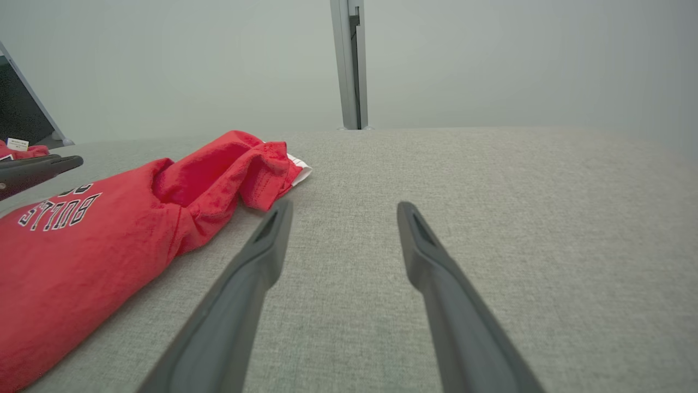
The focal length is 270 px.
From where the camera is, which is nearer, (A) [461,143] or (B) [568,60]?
(A) [461,143]

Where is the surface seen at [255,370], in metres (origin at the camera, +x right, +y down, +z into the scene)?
(-0.048, 0.092, 0.135)

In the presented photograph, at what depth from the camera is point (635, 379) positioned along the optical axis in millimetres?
115

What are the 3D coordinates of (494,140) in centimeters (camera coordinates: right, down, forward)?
(18.1, -6.6, 32.5)

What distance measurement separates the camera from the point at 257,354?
0.14 m

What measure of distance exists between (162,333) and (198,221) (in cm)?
7.3

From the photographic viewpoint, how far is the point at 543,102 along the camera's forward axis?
0.57 metres

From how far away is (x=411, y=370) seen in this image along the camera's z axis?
0.427 feet

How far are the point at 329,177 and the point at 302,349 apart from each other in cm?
16.2

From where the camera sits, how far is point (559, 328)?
0.14m

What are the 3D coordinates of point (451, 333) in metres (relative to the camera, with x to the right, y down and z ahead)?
(0.024, 0.032, 0.061)

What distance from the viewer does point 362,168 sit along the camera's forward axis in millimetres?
279

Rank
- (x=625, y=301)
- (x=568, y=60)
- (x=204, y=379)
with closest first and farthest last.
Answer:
(x=204, y=379)
(x=625, y=301)
(x=568, y=60)

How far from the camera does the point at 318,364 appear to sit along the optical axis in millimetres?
136

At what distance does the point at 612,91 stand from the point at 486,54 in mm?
280

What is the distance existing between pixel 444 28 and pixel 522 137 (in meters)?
0.33

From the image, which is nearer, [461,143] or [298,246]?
[298,246]

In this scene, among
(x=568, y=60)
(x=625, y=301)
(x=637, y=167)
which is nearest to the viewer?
(x=625, y=301)

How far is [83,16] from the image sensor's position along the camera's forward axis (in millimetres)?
602

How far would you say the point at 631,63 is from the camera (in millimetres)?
494

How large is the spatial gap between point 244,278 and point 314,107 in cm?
63.8

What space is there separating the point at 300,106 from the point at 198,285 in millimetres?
561

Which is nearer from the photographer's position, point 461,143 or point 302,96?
point 461,143
